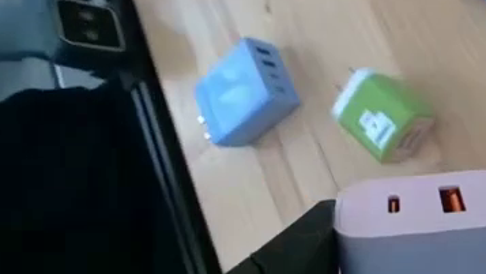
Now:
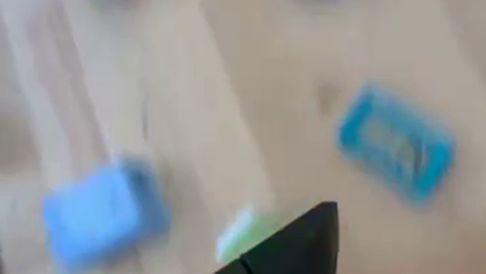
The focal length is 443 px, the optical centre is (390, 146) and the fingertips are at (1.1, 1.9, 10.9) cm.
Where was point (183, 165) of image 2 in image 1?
[304, 41]
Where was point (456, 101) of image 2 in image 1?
out of view
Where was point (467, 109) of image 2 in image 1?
out of view
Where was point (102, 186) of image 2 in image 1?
[235, 63]
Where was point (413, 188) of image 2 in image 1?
out of view
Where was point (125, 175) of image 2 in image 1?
[251, 51]
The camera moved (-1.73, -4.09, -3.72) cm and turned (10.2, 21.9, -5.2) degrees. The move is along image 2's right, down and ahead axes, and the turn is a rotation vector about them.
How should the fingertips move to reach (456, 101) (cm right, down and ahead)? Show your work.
In image 1: out of view, so can't triangulate
Estimated depth: about 26.4 cm
Right of the camera = (x - centre x) * depth / focal length = (456 - 390) * 26.4 / 443 = 3.9 cm
Down from the camera = (y - centre y) * depth / focal length = (101 - 146) * 26.4 / 443 = -2.7 cm
Offset = (right, down, depth) - fingertips = (3.9, -2.7, 26.4) - (1.1, 1.9, 10.9) = (2.8, -4.6, 15.5) cm
Between the fingers? no
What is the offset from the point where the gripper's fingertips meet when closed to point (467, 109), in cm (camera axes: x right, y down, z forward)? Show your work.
In image 1: out of view, so can't triangulate
Estimated depth: about 26.2 cm
Right of the camera = (x - centre x) * depth / focal length = (467 - 390) * 26.2 / 443 = 4.6 cm
Down from the camera = (y - centre y) * depth / focal length = (109 - 146) * 26.2 / 443 = -2.2 cm
Offset = (right, down, depth) - fingertips = (4.6, -2.2, 26.2) - (1.1, 1.9, 10.9) = (3.5, -4.1, 15.3) cm
Between the fingers? no
